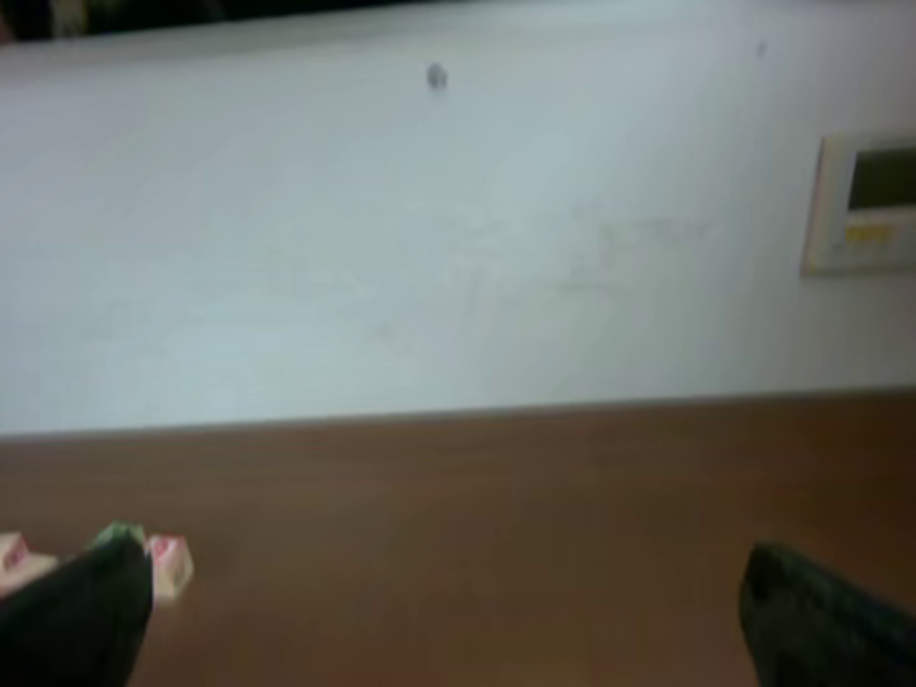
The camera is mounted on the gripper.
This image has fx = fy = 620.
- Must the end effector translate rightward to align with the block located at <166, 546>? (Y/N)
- N.
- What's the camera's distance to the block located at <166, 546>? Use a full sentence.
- Measured from the camera, the block located at <166, 546> is 465 millimetres away.
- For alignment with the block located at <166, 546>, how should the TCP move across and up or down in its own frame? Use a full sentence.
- In the end effector's frame, pointing the fingers straight at the block located at <166, 546> calls for a shift of 210 millimetres to the left and 263 millimetres down.
